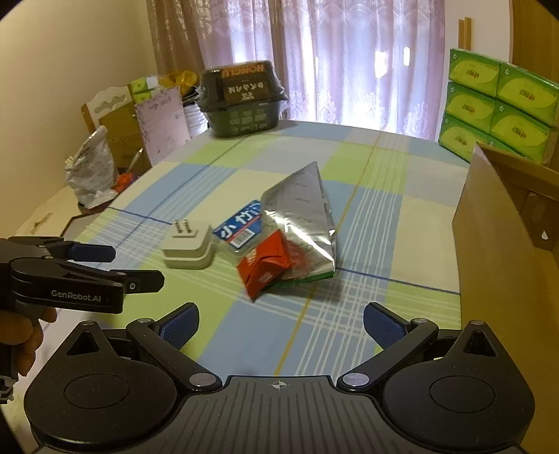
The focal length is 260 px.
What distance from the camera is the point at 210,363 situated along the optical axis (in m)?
0.212

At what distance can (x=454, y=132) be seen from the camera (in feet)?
1.487

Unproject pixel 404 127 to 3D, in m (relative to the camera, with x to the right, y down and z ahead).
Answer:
(0.704, -0.636, 1.247)

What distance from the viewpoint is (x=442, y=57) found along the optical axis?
86.4cm

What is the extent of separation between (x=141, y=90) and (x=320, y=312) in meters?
1.470

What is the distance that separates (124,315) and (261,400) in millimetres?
268

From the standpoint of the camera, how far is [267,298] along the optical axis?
262mm

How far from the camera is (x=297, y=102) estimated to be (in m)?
1.374

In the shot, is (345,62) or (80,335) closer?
(80,335)

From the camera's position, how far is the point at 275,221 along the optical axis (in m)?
0.278

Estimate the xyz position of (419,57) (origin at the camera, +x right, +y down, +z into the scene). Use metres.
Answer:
(0.713, -0.929, 0.935)

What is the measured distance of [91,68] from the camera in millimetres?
1087

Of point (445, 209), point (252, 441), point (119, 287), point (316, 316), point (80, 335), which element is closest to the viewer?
point (252, 441)

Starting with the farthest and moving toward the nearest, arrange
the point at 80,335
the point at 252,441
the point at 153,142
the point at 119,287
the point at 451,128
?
the point at 153,142 > the point at 451,128 > the point at 119,287 > the point at 80,335 > the point at 252,441

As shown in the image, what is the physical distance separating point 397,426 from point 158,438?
48 mm

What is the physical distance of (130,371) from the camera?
54 mm

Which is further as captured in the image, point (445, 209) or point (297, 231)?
point (445, 209)

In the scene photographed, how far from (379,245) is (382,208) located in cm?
7.7

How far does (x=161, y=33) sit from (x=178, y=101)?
755mm

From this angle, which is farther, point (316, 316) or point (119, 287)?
point (316, 316)

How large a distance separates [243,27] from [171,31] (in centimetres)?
59.4

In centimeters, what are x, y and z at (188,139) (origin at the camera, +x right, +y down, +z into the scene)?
(-51.3, -58.5, 136.5)

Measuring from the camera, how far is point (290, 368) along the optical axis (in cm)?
20.5
